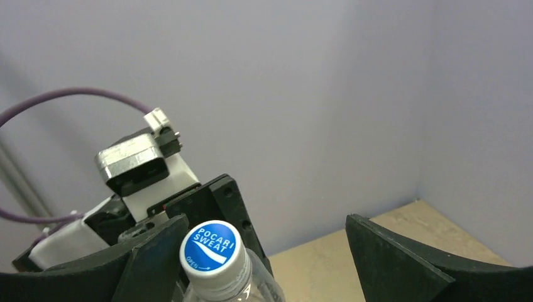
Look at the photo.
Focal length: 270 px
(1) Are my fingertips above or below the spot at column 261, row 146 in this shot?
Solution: below
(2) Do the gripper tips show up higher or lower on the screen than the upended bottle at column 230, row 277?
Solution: higher
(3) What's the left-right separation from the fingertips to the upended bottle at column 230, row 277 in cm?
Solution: 1.7 cm to the left
